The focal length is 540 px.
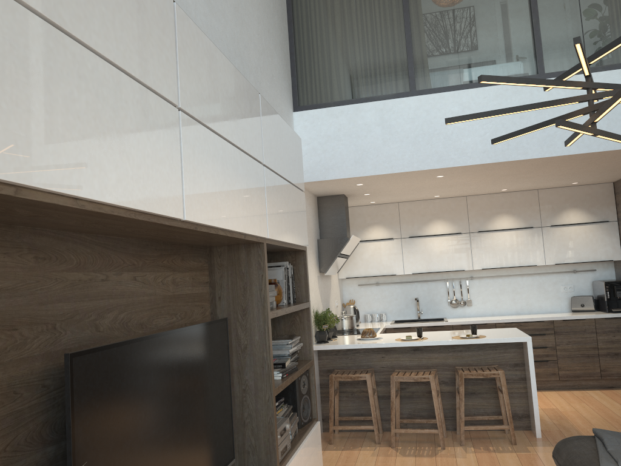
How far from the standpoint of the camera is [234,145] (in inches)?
95.6

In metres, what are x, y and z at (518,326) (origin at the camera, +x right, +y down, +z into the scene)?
(2.46, 1.11, 6.37)

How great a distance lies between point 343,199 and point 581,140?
8.04ft

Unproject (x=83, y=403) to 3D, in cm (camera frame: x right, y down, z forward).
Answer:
(-64, 48, 153)

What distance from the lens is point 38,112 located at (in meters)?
1.15

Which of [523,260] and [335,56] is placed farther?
[523,260]

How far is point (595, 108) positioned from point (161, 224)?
71.1 inches

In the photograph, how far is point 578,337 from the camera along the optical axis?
6.23m

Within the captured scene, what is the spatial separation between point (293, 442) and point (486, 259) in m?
4.39

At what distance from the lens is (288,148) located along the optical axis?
11.2 ft

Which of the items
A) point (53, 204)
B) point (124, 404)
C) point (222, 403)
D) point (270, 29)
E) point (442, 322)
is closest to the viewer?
point (53, 204)

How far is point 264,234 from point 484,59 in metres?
3.29

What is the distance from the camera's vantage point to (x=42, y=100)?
3.82 feet

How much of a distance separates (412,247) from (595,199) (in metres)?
2.27

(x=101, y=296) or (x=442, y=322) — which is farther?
(x=442, y=322)

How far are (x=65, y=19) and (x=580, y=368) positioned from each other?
6.50 m

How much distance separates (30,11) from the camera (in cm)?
115

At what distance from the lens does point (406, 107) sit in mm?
5012

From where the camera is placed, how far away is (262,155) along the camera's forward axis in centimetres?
281

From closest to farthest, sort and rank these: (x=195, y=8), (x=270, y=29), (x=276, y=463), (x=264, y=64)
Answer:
(x=276, y=463) → (x=195, y=8) → (x=264, y=64) → (x=270, y=29)

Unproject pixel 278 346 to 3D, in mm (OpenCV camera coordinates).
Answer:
(-206, 724, 3422)

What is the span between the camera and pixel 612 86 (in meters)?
2.29

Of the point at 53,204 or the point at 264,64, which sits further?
the point at 264,64
